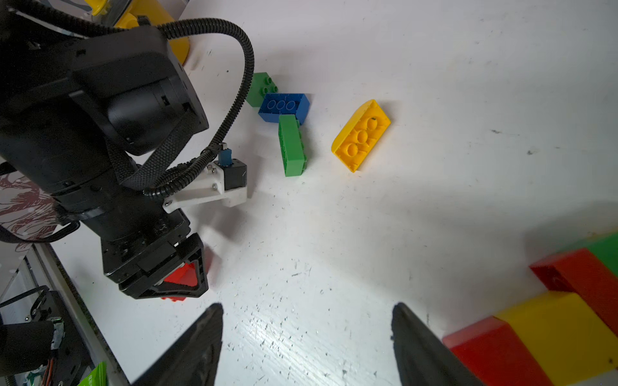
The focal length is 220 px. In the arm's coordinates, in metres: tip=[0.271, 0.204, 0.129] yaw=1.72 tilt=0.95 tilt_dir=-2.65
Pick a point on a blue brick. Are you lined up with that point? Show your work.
Blue brick: at (277, 105)
Where the gripper would land if it went straight down: (363, 304)
Error right in the image: about -0.087 m
Error up in the image: about 0.221 m
Image right, in the arm's axes = (cos(yaw), sin(yaw)) = (cos(1.72), sin(1.72)) = (-0.149, 0.989)
Image up, in the arm's axes = (-sin(yaw), cos(yaw)) = (-0.989, -0.149)
Move = error right * image right + error up * image up = -0.087 * (-0.149, 0.989) + 0.221 * (-0.989, -0.149) = (-0.206, -0.119) m
Target = tip + move = (0.271, 0.204) + (-0.206, -0.119) = (0.065, 0.085) m
Distance to move = sqrt((-0.206)^2 + (-0.119)^2) = 0.238 m
Lined up (within 0.02 m)? 0.238 >= 0.02, so no
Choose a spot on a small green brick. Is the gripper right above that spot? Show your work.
Small green brick: at (262, 85)
Where the gripper would land if it went straight down: (363, 304)
Error right in the image: about -0.108 m
Error up in the image: about 0.256 m
Image right, in the arm's axes = (cos(yaw), sin(yaw)) = (cos(1.72), sin(1.72)) = (-0.149, 0.989)
Image up, in the arm's axes = (-sin(yaw), cos(yaw)) = (-0.989, -0.149)
Move = error right * image right + error up * image up = -0.108 * (-0.149, 0.989) + 0.256 * (-0.989, -0.149) = (-0.237, -0.145) m
Target = tip + move = (0.271, 0.204) + (-0.237, -0.145) = (0.034, 0.059) m
Distance to move = sqrt((-0.237)^2 + (-0.145)^2) = 0.278 m
Lined up (within 0.02 m)? 0.278 >= 0.02, so no
